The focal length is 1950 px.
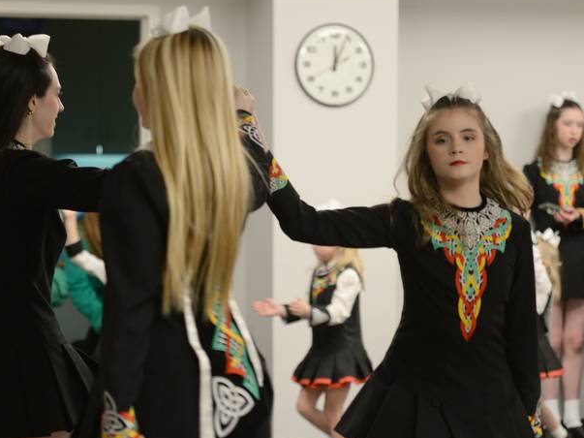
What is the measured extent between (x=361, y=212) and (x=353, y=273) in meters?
4.26

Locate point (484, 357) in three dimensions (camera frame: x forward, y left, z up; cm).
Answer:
(492, -49, -35)

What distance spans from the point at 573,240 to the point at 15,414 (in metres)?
7.18

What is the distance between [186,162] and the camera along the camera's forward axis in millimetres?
3835

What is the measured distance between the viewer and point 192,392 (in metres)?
3.83

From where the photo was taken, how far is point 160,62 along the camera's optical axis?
154 inches

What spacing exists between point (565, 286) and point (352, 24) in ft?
6.54

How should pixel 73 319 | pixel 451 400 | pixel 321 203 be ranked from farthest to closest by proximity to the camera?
pixel 73 319
pixel 321 203
pixel 451 400

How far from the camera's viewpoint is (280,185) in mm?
4792

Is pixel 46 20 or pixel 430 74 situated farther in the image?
pixel 46 20

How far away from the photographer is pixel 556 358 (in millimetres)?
10130

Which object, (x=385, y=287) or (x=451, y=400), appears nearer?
(x=451, y=400)

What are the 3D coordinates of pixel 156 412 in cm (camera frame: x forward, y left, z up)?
(380, 26, -38)

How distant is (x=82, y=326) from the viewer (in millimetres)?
13840

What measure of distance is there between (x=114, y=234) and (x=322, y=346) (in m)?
5.80

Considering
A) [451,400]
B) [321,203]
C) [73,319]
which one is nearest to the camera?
[451,400]

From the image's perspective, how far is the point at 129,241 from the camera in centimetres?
378

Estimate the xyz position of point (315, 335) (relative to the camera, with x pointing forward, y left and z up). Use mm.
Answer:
(9655, -115, -577)

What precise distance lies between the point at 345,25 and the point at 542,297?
6.91 feet

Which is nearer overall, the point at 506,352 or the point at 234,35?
the point at 506,352

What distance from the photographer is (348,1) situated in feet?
35.2

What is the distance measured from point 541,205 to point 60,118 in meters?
4.58

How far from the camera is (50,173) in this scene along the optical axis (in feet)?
14.9
